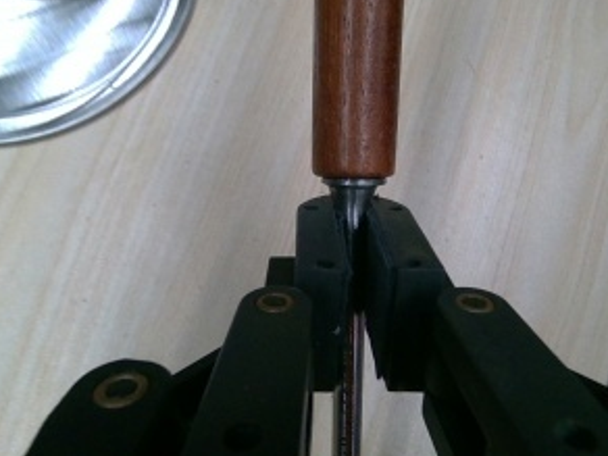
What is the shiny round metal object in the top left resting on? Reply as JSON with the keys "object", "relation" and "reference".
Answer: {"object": "shiny round metal object", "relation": "on", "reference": "pale wood-grain surface"}
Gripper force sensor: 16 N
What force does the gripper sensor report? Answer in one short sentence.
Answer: The gripper force sensor reads 16 N.
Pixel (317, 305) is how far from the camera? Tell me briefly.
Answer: Approximately 81 mm.
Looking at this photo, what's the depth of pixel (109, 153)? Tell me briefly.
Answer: About 166 mm from the camera.
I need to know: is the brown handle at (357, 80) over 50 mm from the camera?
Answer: yes
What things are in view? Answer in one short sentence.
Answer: A black gripper, a metal tool with a brown wooden handle, and a shiny round metal object on a pale wood-grain surface are in view.
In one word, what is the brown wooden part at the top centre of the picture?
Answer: Handle
